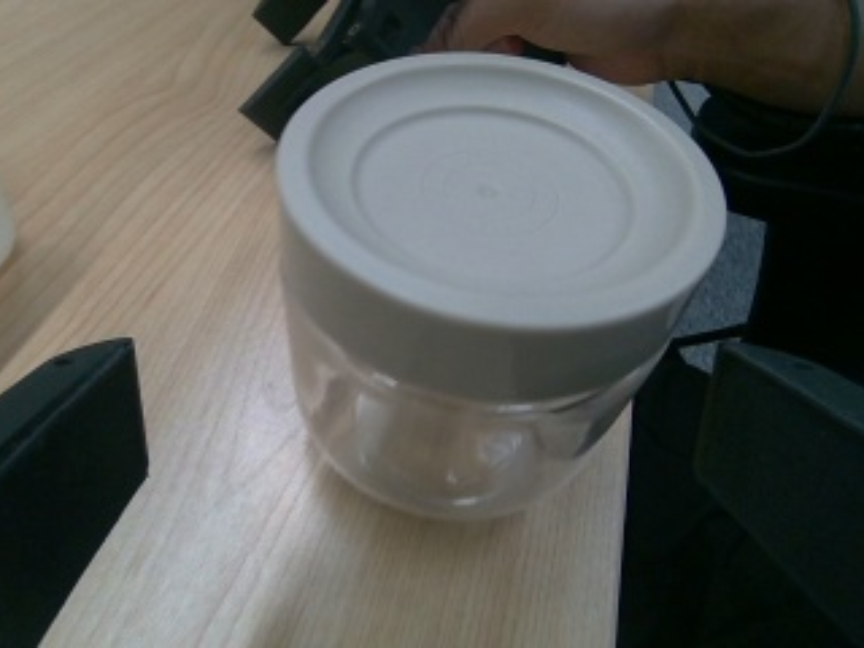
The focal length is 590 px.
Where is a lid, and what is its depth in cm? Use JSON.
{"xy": [503, 198], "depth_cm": 10.9}
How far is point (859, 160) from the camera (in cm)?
23.5
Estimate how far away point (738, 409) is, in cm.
8.2
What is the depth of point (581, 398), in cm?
9.6
